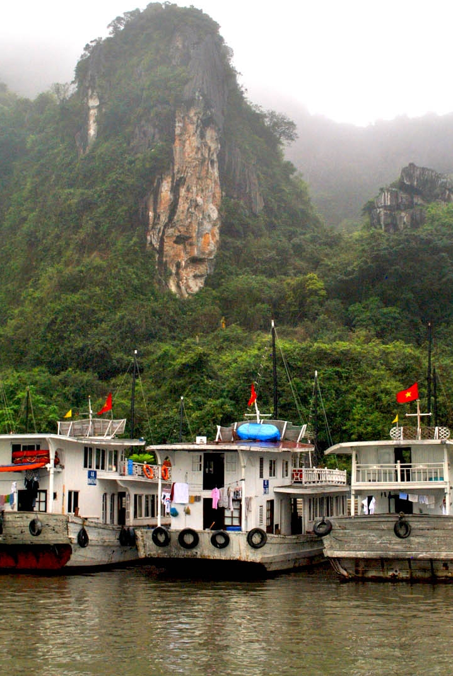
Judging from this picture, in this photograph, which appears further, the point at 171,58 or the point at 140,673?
the point at 171,58

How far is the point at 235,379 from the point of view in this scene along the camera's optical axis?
44.0 m

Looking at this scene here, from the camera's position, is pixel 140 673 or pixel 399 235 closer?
pixel 140 673

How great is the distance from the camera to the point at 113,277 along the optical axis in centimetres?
6360

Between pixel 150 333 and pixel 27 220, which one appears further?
pixel 27 220

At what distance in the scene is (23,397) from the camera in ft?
151

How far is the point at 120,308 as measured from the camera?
202 feet

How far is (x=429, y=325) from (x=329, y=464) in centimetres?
1042

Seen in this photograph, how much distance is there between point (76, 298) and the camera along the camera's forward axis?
61260 mm

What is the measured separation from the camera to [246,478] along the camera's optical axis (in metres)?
23.2

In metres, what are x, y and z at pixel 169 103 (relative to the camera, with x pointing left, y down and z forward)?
(5.12, -21.02, 73.00)

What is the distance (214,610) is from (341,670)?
584cm

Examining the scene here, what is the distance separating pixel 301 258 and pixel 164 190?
43.2 feet

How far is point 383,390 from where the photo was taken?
134 ft

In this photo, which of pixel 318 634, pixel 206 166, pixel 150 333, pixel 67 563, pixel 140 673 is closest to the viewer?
pixel 140 673

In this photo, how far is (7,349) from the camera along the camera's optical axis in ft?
203

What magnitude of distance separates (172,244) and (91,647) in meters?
56.0

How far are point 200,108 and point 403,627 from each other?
63621mm

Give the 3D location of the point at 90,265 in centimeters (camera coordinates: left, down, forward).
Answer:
(1085, -582, 6502)

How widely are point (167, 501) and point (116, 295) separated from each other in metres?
40.1

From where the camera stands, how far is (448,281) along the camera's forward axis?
197ft

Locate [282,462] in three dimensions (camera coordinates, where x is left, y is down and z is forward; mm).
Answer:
(-1790, 3948, 25648)

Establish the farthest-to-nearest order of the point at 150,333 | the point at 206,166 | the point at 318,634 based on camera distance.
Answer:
the point at 206,166 → the point at 150,333 → the point at 318,634
